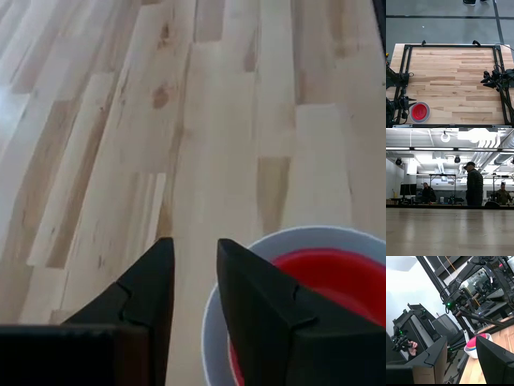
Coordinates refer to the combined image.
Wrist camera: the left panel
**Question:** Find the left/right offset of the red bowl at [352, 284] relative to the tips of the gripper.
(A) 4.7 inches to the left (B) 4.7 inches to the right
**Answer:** B

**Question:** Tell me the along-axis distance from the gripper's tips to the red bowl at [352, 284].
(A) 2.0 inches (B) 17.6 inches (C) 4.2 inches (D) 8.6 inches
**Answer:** C

